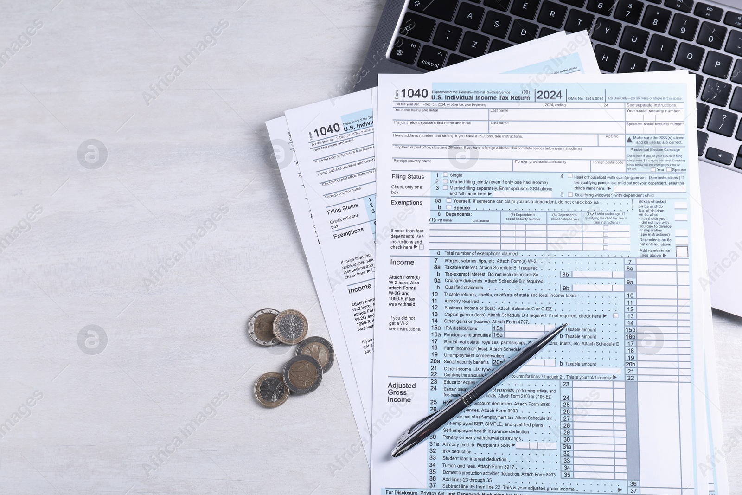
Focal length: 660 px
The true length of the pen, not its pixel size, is 0.14 m.
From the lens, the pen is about 0.43 m away.
